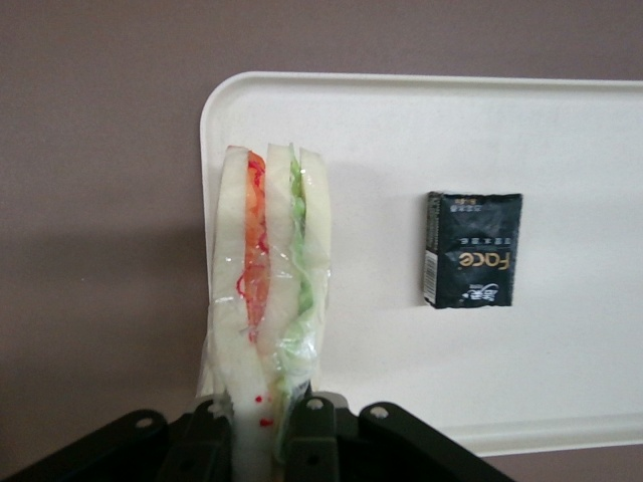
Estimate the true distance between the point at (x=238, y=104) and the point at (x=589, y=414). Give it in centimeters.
34.8 cm.
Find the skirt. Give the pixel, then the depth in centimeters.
I can't spot any skirt.
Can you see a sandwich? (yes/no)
Yes.
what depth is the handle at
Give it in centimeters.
I don't see the handle anywhere in the frame.
